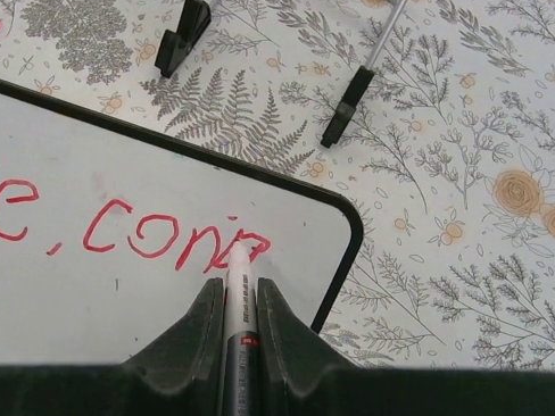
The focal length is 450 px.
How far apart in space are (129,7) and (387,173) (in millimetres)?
274

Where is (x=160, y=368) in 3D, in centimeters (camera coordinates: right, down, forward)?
(-2.0, 2.8, 7.5)

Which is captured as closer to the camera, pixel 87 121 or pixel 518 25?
pixel 87 121

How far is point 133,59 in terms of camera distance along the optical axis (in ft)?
1.271

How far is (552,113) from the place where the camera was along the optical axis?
0.401 m

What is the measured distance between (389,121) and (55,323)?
29.7cm

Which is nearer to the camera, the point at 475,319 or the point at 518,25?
the point at 475,319

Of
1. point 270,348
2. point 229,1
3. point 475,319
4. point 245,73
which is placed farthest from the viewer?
point 229,1

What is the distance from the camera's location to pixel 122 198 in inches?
8.44

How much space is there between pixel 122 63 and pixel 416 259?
295 millimetres

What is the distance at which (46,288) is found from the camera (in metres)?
0.231

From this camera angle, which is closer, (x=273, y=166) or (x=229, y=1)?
(x=273, y=166)

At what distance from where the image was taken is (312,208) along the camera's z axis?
0.213m

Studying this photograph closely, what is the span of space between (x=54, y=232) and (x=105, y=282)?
3.7cm

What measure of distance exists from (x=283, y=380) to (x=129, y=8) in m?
0.419

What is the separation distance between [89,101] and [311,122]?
0.187m

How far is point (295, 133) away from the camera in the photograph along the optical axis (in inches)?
14.75

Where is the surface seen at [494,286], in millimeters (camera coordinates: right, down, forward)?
(163, 60, 343)

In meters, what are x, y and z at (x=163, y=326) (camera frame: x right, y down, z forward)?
(-0.061, 0.063, 0.230)

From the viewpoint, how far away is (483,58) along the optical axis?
0.416 meters

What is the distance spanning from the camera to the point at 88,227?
22.0cm

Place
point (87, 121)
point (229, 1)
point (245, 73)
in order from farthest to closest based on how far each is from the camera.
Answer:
point (229, 1)
point (245, 73)
point (87, 121)

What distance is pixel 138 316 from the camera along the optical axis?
231 mm
